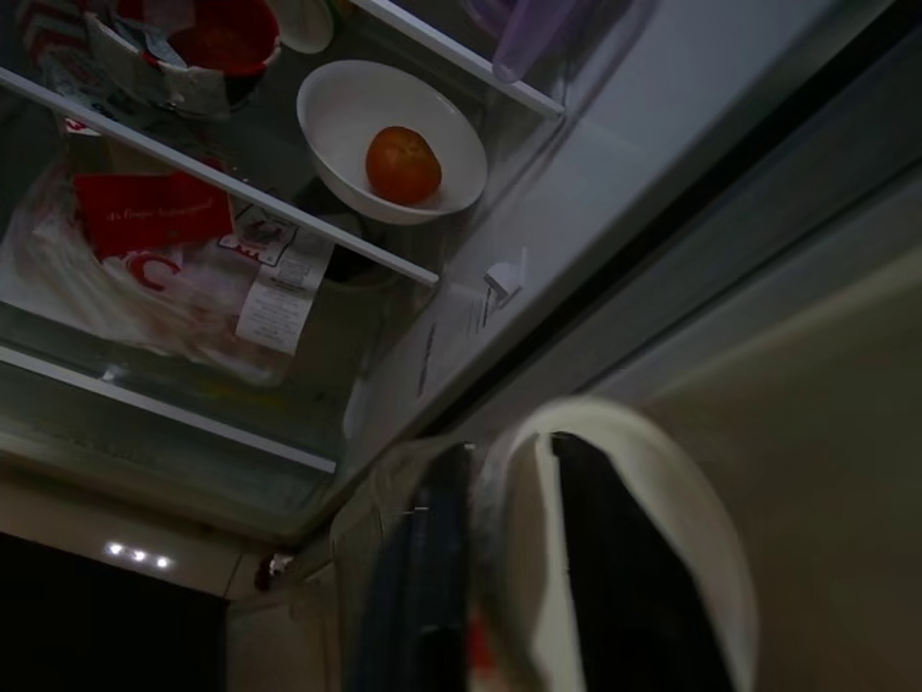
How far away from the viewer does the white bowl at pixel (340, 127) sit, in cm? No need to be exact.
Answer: 50 cm
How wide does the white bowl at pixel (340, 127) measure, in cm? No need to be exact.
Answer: 16 cm
